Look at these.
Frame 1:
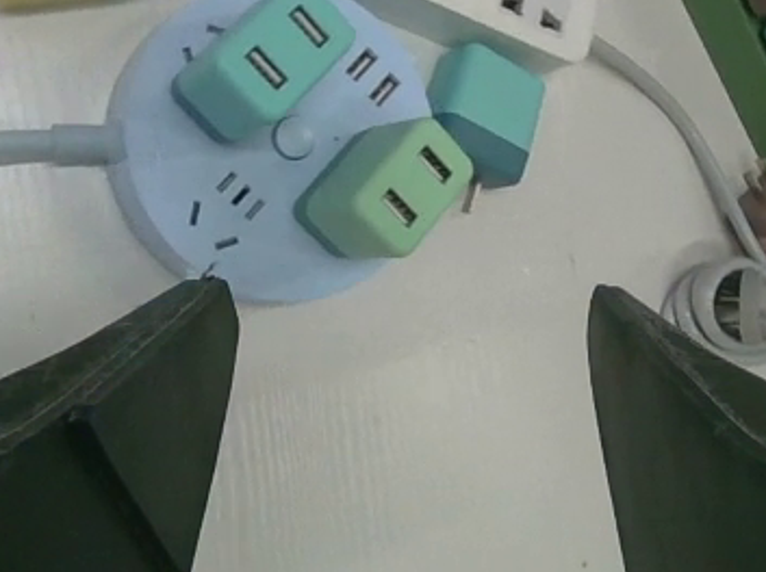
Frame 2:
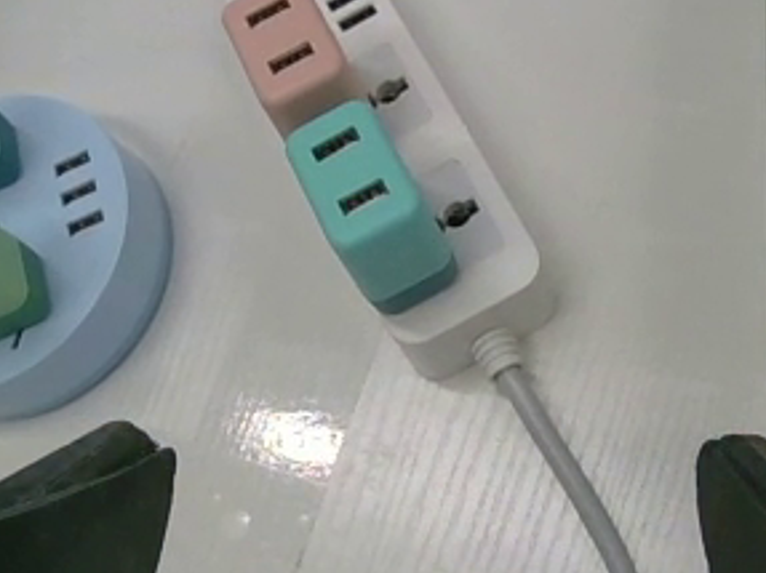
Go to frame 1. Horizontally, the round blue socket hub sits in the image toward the left.
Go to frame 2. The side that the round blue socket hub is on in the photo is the left.
